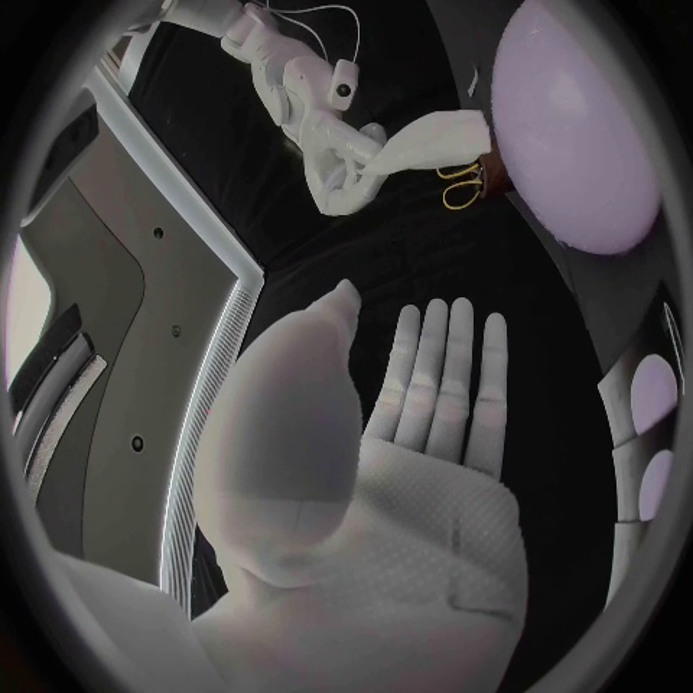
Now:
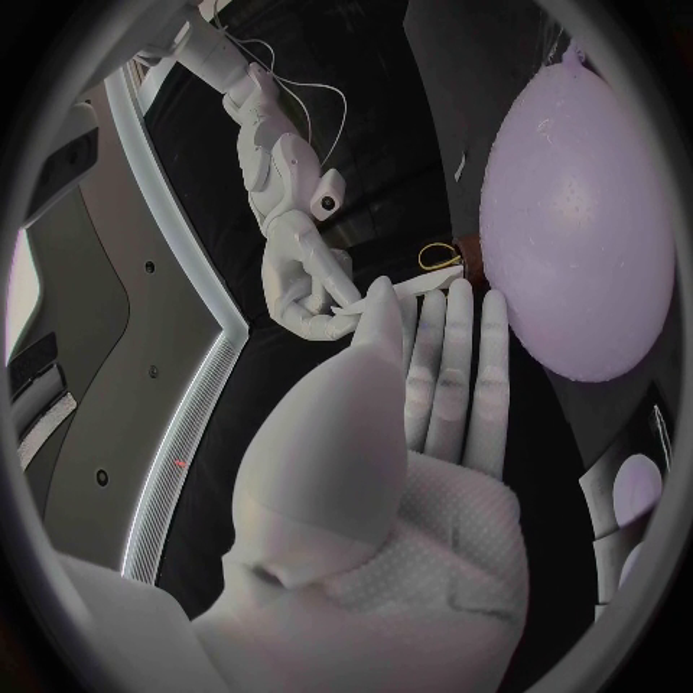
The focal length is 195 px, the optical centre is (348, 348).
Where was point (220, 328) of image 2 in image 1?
[235, 277]
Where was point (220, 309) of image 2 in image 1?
[233, 259]
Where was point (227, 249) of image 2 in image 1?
[233, 198]
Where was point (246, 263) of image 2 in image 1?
[254, 208]
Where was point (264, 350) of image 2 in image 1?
[282, 290]
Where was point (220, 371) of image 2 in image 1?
[239, 319]
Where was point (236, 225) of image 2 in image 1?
[240, 173]
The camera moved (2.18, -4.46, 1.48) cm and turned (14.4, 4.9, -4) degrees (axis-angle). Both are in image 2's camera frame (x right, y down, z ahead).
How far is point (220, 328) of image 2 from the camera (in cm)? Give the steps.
In image 1: (235, 277)
Lens distortion: too large to triangulate
Depth by eye ≈ 143.1 cm
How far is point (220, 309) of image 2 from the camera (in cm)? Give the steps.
In image 1: (233, 259)
Lens distortion: too large to triangulate
Depth by eye ≈ 142.9 cm
